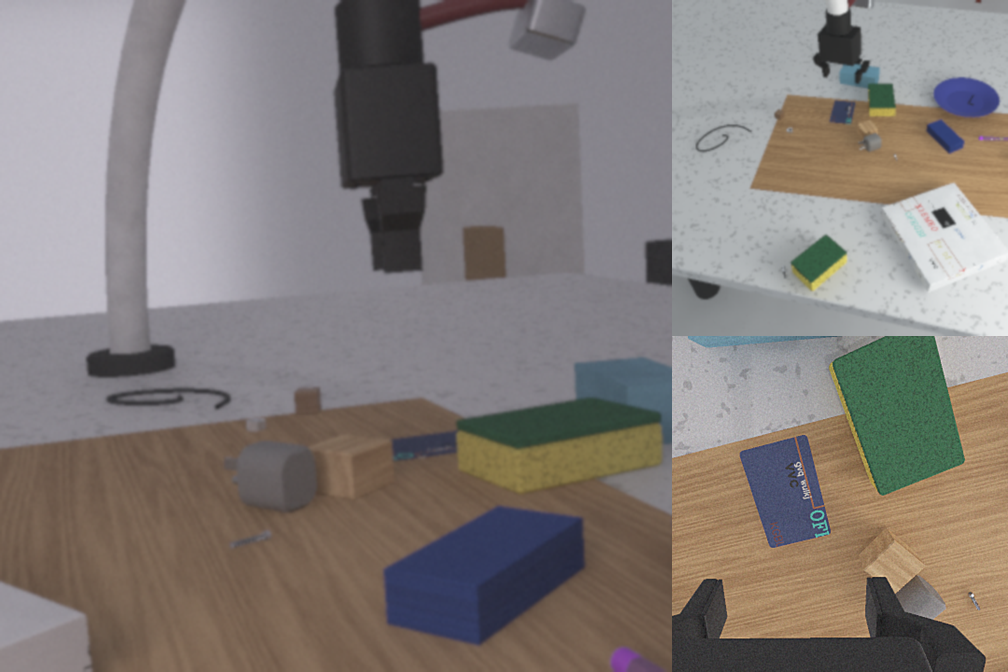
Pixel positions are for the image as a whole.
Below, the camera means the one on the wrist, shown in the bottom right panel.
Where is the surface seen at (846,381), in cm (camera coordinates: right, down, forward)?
(0.3, -7.7, 19.5)

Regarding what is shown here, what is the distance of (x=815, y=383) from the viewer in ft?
0.724

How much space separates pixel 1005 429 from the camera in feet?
0.824

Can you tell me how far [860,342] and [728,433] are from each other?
114 millimetres

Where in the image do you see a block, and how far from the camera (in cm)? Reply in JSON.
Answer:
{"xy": [890, 560], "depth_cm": 24.9}

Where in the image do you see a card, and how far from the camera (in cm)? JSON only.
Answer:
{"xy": [786, 491], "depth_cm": 24.4}

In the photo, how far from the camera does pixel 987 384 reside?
0.238 meters

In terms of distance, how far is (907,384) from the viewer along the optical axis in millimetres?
200

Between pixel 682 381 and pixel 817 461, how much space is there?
0.112 m

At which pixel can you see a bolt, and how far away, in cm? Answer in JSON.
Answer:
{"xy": [973, 600], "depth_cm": 30.0}

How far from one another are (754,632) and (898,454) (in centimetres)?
21.1

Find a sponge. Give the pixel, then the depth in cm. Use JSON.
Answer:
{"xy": [899, 410], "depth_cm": 20.5}

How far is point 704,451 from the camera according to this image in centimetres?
22.5

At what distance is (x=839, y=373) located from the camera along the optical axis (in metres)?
0.193

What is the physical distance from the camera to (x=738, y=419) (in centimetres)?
22.2

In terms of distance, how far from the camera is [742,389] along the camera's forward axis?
8.47 inches

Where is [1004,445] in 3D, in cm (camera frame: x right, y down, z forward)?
(12.6, -4.5, 25.6)

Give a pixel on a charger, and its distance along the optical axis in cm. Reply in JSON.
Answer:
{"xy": [920, 598], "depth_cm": 25.9}
